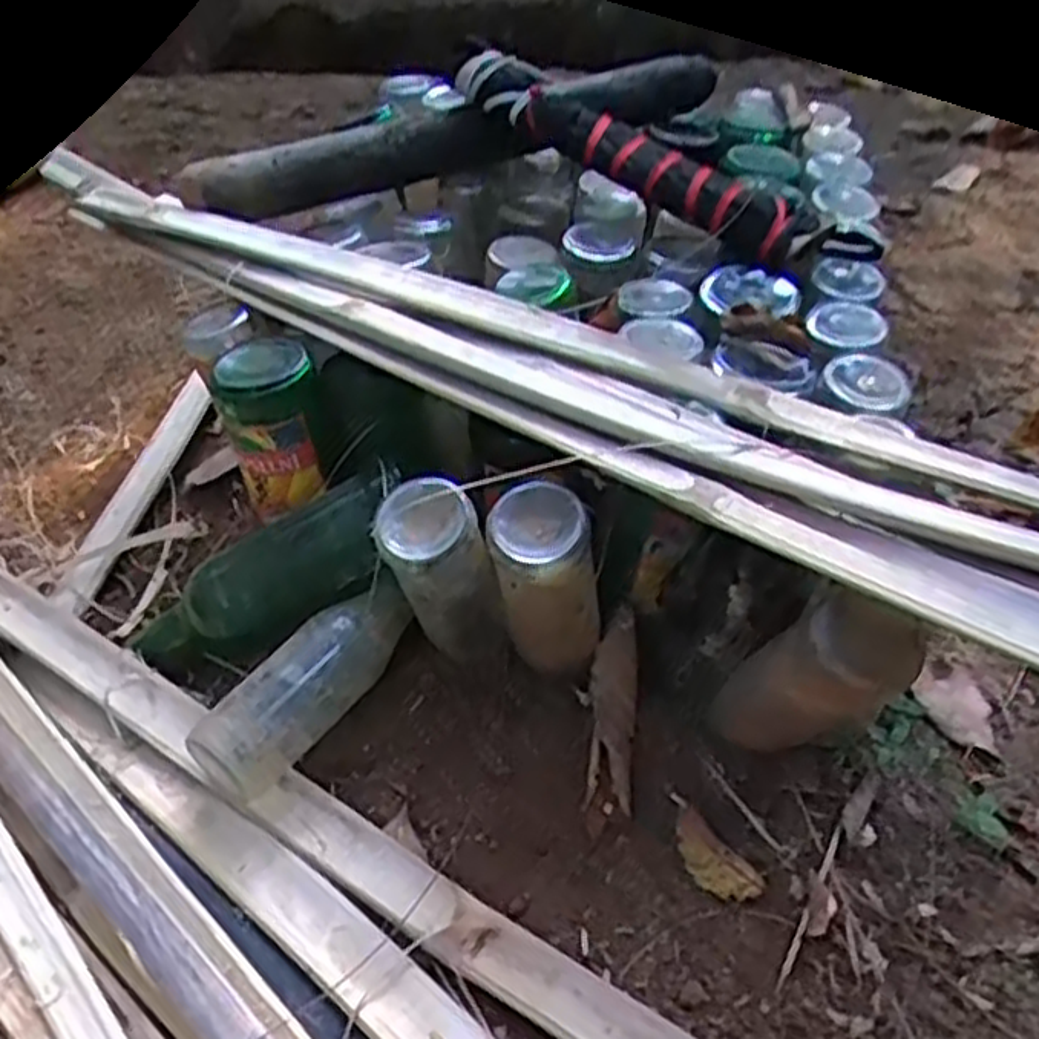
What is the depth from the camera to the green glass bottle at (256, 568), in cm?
68.6
